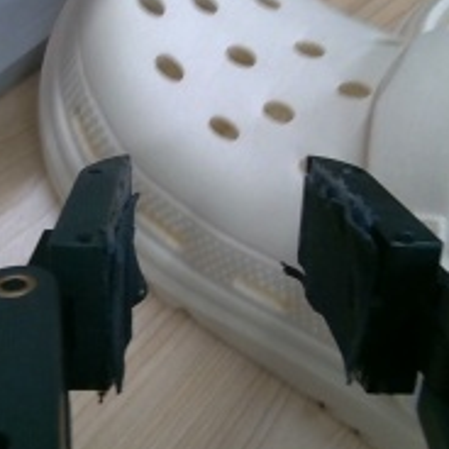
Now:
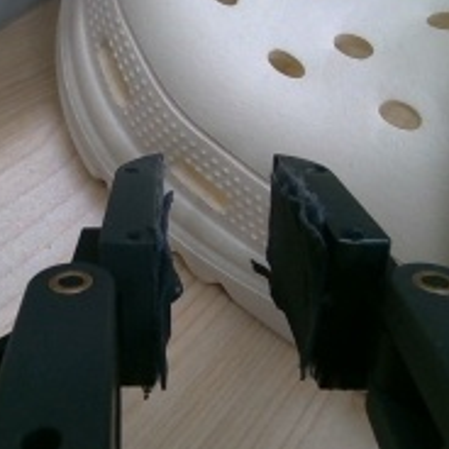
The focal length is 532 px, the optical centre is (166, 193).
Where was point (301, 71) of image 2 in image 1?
[236, 135]
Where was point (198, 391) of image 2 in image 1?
[169, 403]
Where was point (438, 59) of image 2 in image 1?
[344, 123]
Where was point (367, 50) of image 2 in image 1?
[289, 115]
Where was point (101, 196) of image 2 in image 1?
hidden
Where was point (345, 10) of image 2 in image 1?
[272, 82]
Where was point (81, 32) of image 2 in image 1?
[58, 101]
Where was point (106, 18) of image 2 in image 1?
[77, 91]
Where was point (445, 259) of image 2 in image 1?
hidden
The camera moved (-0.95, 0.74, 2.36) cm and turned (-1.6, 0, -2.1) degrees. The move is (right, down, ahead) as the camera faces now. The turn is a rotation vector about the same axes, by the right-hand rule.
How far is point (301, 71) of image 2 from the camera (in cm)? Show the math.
Same point in image 1: (236, 135)
Lens distortion: small
With the camera's turn undone = (236, 135) rotated by (1.6, 0, 2.1) degrees = (239, 123)
Parallax in x = 239 − 301 = -62 px
Pixels from centre = 239 − 166 = 73 px
Depth = (focal length × move right − pixels from centre × move ahead) / parallax = (532 × (-0.95) − 73 × 2.36) / (-62) = (-505.4 − 172.28) / (-62) = -677.68 / (-62) = 10.9 cm
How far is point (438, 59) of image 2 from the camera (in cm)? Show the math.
Same point in image 1: (344, 123)
Lens distortion: small
With the camera's turn undone = (344, 123) rotated by (1.6, 0, 2.1) degrees = (347, 114)
Parallax in x = 347 − 438 = -91 px
Pixels from centre = 347 − 166 = 181 px
Depth = (focal length × move right − pixels from centre × move ahead) / parallax = (532 × (-0.95) − 181 × 2.36) / (-91) = (-505.4 − 427.16) / (-91) = -932.56 / (-91) = 10.2 cm
